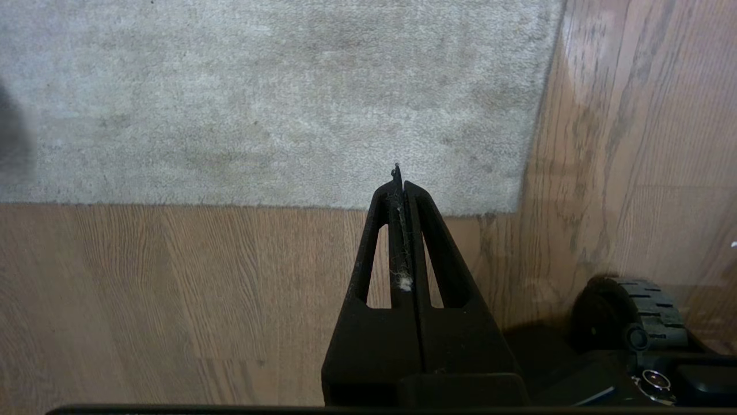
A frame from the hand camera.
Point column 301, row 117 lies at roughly 44.4cm from the camera.
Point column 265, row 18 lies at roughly 40.0cm from the camera.
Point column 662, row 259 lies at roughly 52.3cm from the camera.
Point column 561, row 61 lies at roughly 42.0cm from the camera.
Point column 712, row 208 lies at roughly 48.8cm from the camera.
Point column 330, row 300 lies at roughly 56.9cm from the camera.
